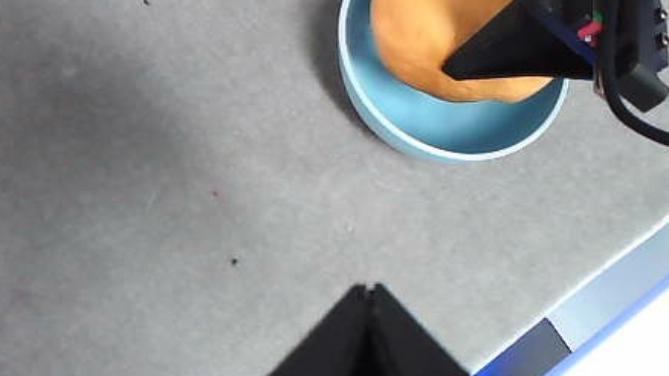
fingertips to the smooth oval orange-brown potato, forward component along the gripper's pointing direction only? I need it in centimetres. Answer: 20.7
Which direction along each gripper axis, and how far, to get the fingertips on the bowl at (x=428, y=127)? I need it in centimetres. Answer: 3.2 right; 4.0 down; 25.5 forward
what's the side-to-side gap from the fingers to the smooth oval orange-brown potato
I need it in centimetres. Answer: 2.8 right
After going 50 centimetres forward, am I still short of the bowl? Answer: No
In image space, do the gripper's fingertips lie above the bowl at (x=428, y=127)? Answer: No
